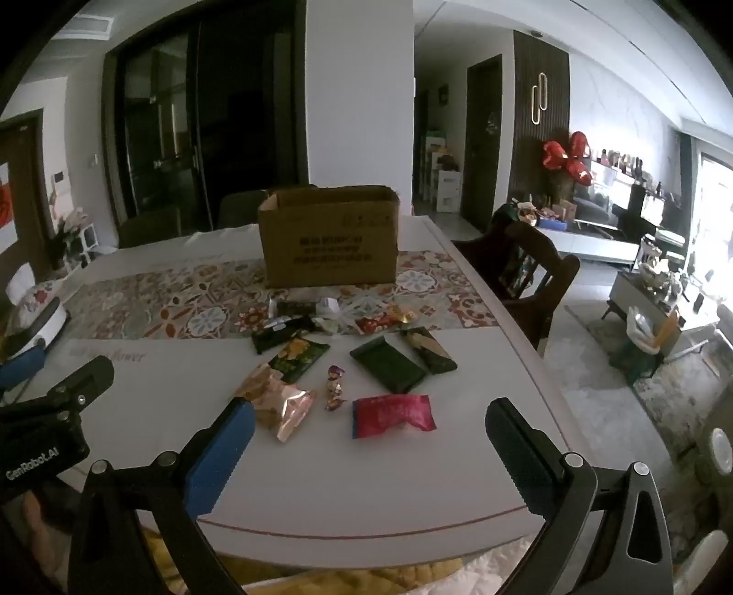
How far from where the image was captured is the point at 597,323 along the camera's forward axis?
5.258 ft

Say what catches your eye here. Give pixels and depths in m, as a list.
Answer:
- patterned tile-print runner (183, 302): 0.466 m
- open brown cardboard box (328, 238): 0.443 m
- plain dark green pouch (388, 364): 0.329 m
- flat red packet (393, 415): 0.250 m
- white table (390, 462): 0.237 m

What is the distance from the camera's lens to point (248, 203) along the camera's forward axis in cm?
84.7

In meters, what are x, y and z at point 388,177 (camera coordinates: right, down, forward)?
(0.102, -0.794, 1.494)

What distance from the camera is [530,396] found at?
0.958 ft

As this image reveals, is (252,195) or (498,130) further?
(498,130)

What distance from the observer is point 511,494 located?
198mm

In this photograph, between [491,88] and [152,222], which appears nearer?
[152,222]

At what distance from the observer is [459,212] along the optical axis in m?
3.51

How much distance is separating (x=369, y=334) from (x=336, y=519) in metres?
0.25

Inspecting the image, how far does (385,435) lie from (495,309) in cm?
29.0

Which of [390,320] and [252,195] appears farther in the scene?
[252,195]

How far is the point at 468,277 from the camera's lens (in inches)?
20.73

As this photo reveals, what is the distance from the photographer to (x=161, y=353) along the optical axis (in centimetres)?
34.8

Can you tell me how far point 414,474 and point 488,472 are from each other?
0.236 ft

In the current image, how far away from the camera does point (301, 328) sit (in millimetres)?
387

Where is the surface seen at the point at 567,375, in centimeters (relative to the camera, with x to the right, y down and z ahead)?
(106.9, 32.5, 124.2)

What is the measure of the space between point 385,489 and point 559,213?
9.135 ft
